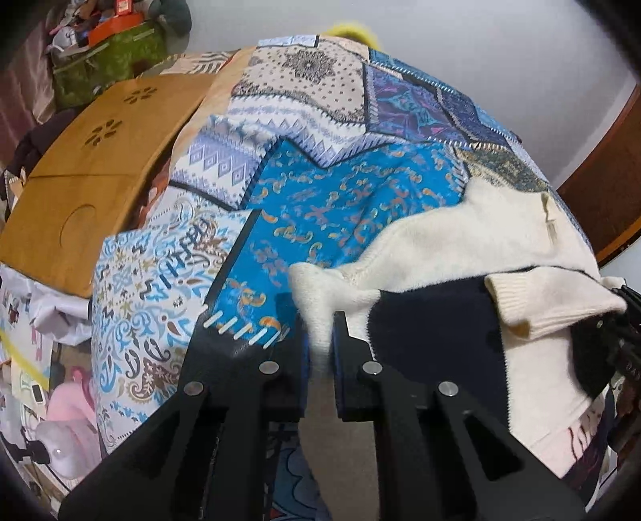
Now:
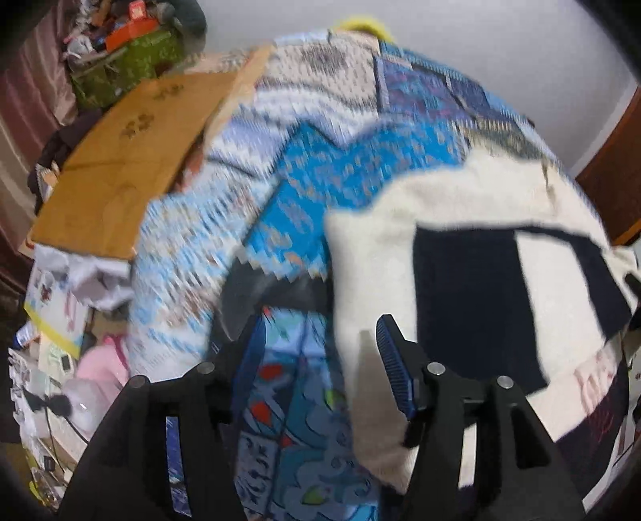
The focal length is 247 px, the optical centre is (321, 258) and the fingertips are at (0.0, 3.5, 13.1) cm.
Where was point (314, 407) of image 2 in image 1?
[300, 480]
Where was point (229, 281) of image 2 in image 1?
[191, 350]
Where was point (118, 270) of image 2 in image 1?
[78, 309]
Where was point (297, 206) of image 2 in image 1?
[272, 250]
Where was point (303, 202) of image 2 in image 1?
[279, 243]
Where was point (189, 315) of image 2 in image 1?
[152, 387]
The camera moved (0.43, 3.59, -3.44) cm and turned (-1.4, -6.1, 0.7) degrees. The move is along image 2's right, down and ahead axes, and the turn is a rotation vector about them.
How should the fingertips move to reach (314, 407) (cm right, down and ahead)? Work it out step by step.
Same point in image 1: (300, 480)
Lens distortion: too large to triangulate
Depth by eye ≈ 14.5 cm
Right of the camera ≈ -0.4 cm
Down from the camera ≈ 10.1 cm
Offset = (right, down, depth) − fingertips = (-0.4, 10.1, 14.5) − (0.0, 3.5, 13.1) = (-0.4, 6.6, 1.4) cm
Is that point where the fingertips would close? no
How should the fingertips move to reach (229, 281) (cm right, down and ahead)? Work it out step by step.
Same point in image 1: (191, 350)
Lens distortion: too large to triangulate
Depth by eye ≈ 16.7 cm
Right of the camera ≈ -6.5 cm
Down from the camera ≈ 1.7 cm
Offset = (right, down, depth) − fingertips = (-6.5, 1.7, 16.7) − (0.0, 3.5, 13.1) = (-6.5, -1.8, 3.6) cm
Is that point where the fingertips would close? no
